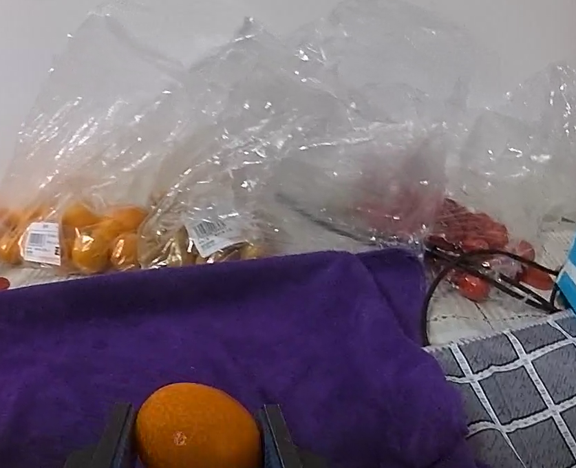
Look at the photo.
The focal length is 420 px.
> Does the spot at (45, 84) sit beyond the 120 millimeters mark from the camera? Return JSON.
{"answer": true}
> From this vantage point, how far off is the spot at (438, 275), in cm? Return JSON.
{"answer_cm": 29.5}
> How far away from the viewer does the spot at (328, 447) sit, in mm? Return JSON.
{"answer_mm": 182}
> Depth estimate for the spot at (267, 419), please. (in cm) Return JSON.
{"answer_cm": 10.3}
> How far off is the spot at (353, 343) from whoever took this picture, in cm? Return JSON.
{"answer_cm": 22.8}
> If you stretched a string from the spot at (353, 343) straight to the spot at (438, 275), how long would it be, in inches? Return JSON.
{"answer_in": 4.1}
